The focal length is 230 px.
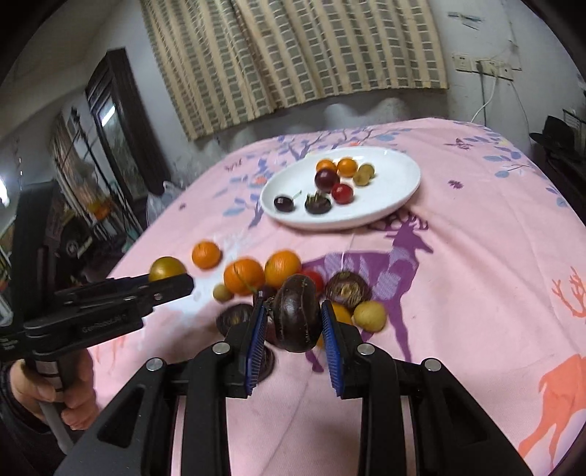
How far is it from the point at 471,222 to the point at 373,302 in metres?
0.18

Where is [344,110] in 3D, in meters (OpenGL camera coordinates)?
(0.238, 0.663, -0.913)

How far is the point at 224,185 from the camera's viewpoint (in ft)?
1.79

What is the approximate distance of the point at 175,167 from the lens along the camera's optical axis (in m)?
1.49

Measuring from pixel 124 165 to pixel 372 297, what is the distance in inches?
76.06

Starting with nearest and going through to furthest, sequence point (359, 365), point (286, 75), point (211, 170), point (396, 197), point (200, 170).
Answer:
point (359, 365)
point (396, 197)
point (211, 170)
point (286, 75)
point (200, 170)

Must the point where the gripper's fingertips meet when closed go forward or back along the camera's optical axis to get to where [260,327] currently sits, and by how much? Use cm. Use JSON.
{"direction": "back", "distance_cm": 3.3}

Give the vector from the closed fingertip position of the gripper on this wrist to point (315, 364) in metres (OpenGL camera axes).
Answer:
(0.016, -0.058, -0.039)

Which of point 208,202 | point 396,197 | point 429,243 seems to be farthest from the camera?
point 208,202

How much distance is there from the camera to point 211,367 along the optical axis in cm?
6.5

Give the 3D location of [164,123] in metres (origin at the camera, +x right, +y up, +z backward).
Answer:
(-0.920, 0.892, -1.224)

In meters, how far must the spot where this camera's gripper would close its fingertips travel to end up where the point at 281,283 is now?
0.09

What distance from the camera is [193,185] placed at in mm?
616

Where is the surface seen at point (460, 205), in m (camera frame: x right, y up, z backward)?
(0.227, 0.060, -0.243)

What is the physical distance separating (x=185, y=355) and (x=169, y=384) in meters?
0.18

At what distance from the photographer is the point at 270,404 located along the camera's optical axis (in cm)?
15.0

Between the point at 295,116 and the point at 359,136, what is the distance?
0.64 metres

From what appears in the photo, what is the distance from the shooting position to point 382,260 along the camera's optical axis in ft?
0.72

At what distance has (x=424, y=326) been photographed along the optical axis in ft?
0.52

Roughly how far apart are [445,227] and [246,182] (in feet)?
1.40

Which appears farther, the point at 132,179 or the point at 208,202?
the point at 132,179

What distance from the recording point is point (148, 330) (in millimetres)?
248

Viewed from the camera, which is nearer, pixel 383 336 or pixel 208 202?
pixel 383 336

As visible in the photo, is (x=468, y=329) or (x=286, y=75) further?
(x=286, y=75)

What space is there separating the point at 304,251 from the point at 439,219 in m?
0.17

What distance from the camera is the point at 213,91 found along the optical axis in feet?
3.12

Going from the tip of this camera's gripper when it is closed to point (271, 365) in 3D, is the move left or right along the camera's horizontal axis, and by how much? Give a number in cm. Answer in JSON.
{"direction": "left", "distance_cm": 2.0}
